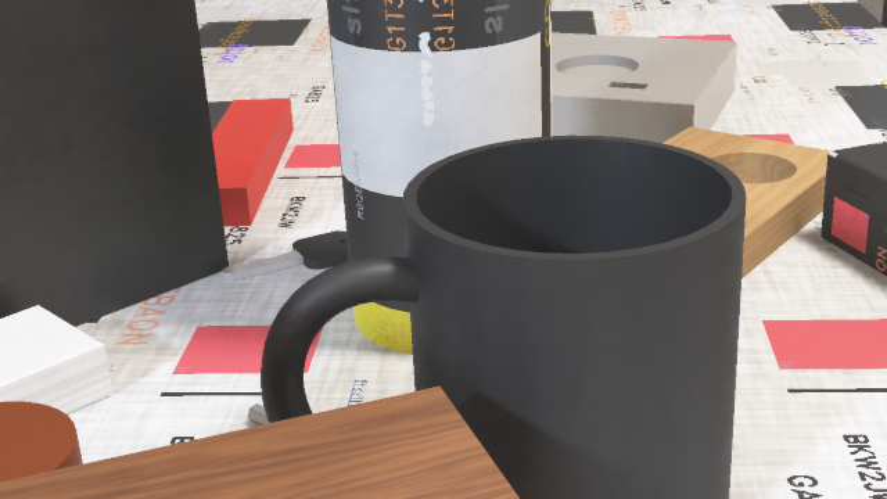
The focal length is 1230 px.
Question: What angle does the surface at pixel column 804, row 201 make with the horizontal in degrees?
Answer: 89

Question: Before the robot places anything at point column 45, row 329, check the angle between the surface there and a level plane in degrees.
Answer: 0

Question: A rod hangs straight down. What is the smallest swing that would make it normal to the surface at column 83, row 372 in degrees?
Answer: 90

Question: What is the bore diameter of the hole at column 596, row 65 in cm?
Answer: 4

